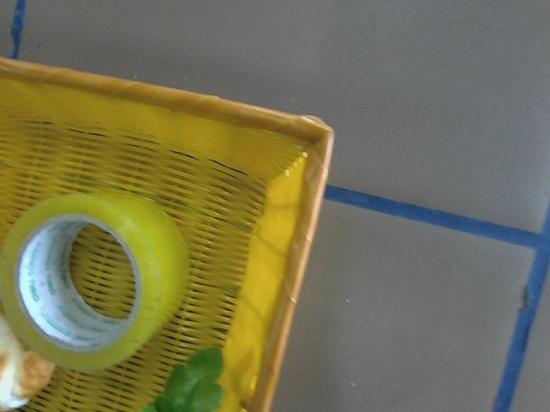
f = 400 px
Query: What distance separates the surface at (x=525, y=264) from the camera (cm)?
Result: 25.6
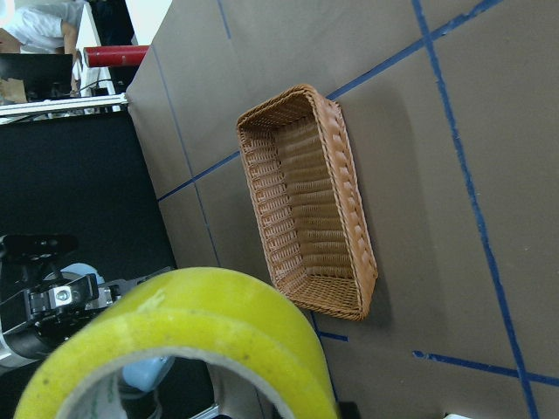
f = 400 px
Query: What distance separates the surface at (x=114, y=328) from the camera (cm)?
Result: 10.9
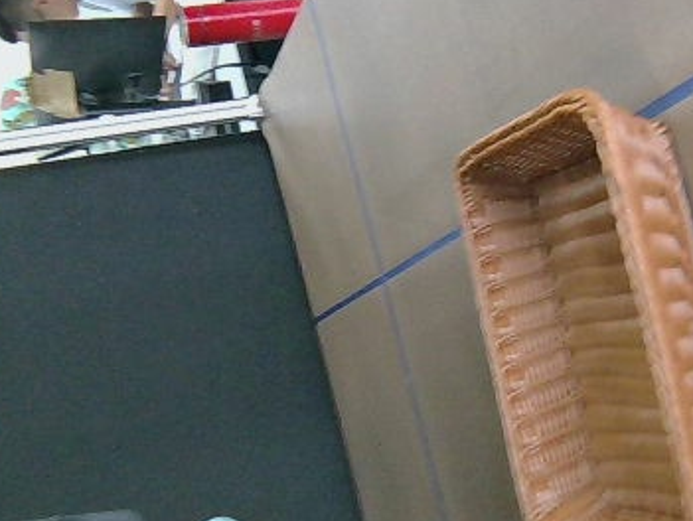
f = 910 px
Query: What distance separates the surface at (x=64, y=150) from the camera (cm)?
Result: 154.2
